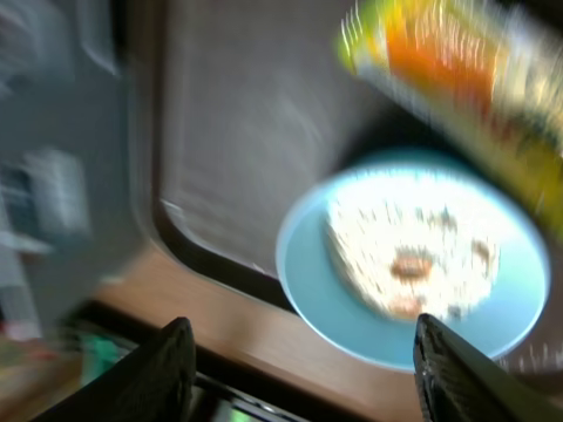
What depth does the camera see the spot at pixel [530, 45] at? No need to be exact.
About 14 centimeters.
the camera and the spot at pixel [397, 297] less than 10 centimeters apart?
No.
Seen from the camera, which is farther off, the spot at pixel [514, 242] or the spot at pixel [246, 331]?
The spot at pixel [246, 331].
In this picture, how far from the camera is the spot at pixel [263, 303]? No need to be exact.
About 27 centimeters.
What's the depth to the spot at pixel [380, 97]? No need to be exact.
About 18 centimeters.
Let me know the depth of the spot at pixel [230, 317]. No need to be exact.
About 31 centimeters.
